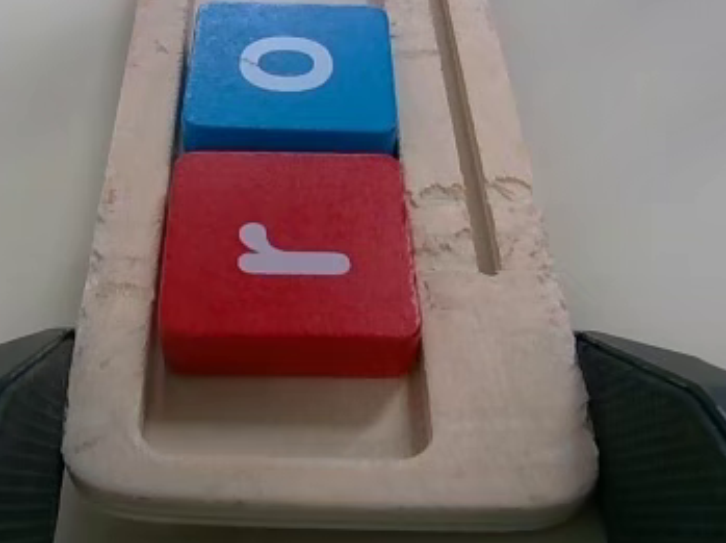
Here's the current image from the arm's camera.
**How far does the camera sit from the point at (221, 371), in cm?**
Looks like 9.5 centimetres.

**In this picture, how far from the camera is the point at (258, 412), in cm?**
I'd say 9.4 centimetres.

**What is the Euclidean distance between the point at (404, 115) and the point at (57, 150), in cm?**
Around 5.6 centimetres, point to point.

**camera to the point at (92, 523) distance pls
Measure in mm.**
Its depth is about 93 millimetres.

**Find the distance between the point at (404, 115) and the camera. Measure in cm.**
Around 12.5 centimetres.

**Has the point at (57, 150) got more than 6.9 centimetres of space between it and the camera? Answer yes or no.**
Yes

